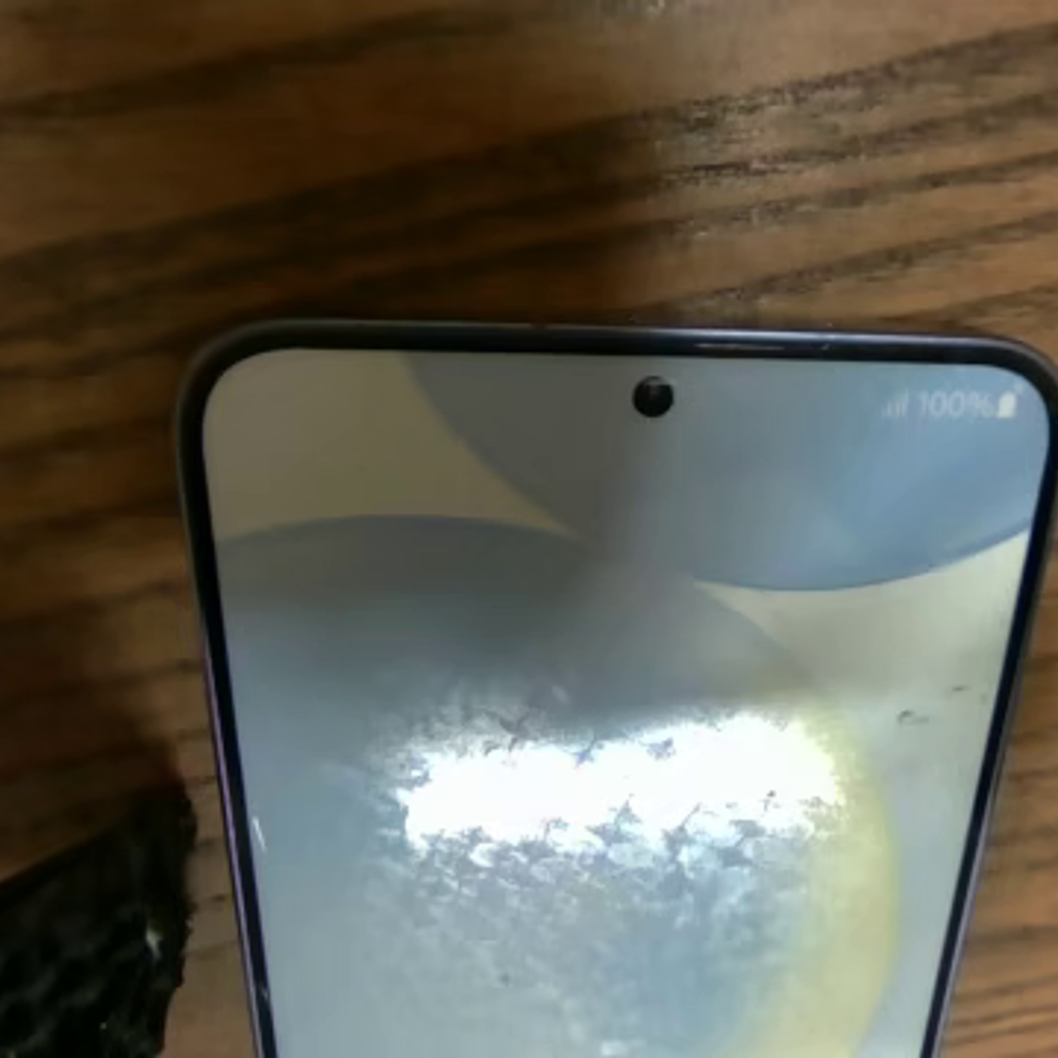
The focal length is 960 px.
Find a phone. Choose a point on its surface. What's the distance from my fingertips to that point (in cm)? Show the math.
Where the fingertips would meet: at (639, 869), depth ≈ 9.5 cm
Phone: at (618, 568), depth ≈ 9.2 cm
Ahead = object depth - fingertip depth = 9.2 - 9.5 = -0.3 cm
Right of the fingertips ≈ -0.2 cm
Down from the fingertips ≈ -3.0 cm
Total distance = sqrt(ahead^2 + right^2 + down^2) = sqrt((-0.3)^2 + (-0.2)^2 + (-3.0)^2) = 3.0 cm
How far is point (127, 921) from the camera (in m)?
0.087
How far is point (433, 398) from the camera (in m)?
0.084
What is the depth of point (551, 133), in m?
0.078
